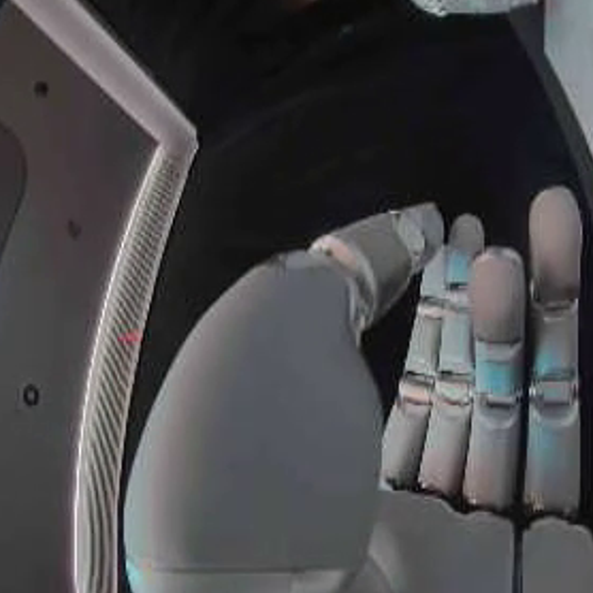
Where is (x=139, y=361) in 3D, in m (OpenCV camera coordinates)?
(-0.797, 0.245, 1.343)

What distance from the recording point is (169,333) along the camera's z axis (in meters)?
1.191

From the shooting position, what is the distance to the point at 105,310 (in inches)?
52.15

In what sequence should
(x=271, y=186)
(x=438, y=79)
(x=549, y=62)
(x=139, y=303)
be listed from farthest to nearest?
(x=139, y=303) → (x=271, y=186) → (x=438, y=79) → (x=549, y=62)

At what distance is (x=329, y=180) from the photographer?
2.718ft

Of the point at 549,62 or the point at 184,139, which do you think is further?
the point at 184,139

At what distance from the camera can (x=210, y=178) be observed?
138.2 cm

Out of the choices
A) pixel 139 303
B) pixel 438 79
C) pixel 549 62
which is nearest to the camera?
pixel 549 62

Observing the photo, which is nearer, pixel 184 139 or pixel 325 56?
pixel 325 56

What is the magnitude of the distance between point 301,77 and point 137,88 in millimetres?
915

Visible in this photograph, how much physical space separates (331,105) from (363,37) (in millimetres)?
331

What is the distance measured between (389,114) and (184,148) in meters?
1.329

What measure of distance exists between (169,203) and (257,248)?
90.7 cm

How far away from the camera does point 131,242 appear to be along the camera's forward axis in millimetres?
1443

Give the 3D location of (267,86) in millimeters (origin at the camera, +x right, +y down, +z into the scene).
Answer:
(-177, -845, 1329)

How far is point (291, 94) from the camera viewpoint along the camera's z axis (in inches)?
45.19

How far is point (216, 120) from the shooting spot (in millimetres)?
1567

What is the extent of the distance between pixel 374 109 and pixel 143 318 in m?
1.292

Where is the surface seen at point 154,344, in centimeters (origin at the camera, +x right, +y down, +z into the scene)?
(-66.5, 16.7, 126.6)

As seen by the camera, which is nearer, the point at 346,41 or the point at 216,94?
the point at 346,41

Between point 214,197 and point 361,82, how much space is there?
2.431ft

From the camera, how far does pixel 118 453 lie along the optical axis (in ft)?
3.931

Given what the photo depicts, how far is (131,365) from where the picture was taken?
1.319 m
